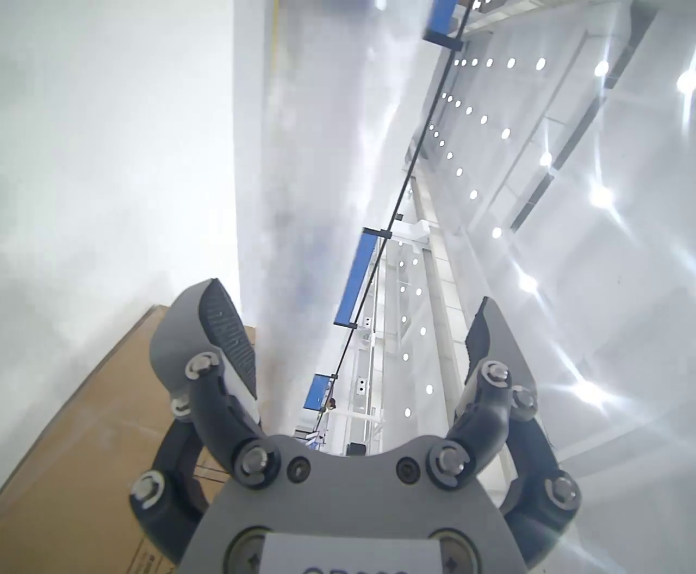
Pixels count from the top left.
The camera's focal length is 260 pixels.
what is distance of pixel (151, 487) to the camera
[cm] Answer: about 6.4cm
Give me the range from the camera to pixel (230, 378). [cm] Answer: about 8.0cm
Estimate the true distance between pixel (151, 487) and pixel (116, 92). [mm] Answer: about 246mm
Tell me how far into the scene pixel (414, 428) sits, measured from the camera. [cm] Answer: about 621.5cm
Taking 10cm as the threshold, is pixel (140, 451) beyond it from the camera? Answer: yes
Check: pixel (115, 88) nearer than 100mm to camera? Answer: no
